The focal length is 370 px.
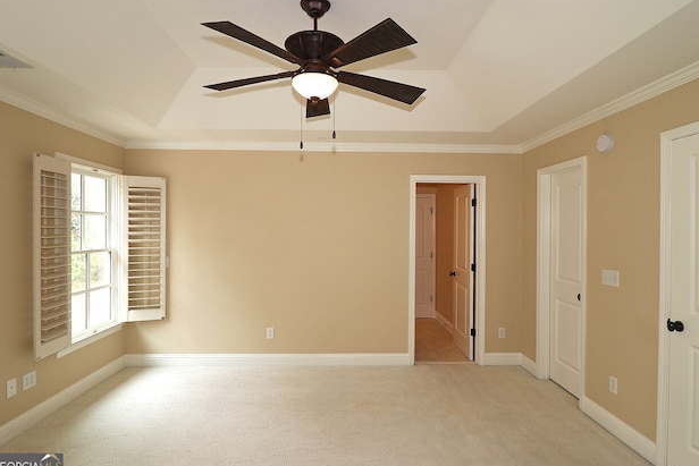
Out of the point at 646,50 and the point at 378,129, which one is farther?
the point at 378,129

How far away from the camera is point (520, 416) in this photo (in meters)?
3.05

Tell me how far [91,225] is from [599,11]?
4.42m

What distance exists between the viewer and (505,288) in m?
4.25

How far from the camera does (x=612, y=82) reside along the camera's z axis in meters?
2.42

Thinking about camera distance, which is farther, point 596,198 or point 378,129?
point 378,129

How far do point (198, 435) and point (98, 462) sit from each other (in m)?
0.62

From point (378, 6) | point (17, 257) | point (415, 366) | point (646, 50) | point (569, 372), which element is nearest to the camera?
point (646, 50)

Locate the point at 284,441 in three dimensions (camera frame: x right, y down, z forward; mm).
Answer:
(-479, 1539, 2702)

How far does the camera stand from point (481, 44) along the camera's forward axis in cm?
268

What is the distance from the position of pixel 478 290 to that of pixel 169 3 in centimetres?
390

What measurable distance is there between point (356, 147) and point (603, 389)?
324 cm

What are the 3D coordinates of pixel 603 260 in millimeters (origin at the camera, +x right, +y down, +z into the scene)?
(2062, 221, 2953)

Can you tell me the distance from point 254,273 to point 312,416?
1769 millimetres

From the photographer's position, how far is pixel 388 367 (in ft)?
13.7

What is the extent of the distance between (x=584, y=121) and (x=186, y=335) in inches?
179

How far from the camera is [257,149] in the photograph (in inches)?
166

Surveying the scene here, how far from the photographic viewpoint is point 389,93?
203 centimetres

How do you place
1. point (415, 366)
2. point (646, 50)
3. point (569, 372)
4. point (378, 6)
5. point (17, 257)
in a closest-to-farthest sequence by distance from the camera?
point (646, 50), point (378, 6), point (17, 257), point (569, 372), point (415, 366)

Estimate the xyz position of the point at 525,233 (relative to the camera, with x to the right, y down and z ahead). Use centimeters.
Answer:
(203, 0, 419)

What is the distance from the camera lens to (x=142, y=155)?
4.20 metres

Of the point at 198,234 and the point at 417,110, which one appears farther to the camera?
the point at 198,234

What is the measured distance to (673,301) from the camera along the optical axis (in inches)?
91.5
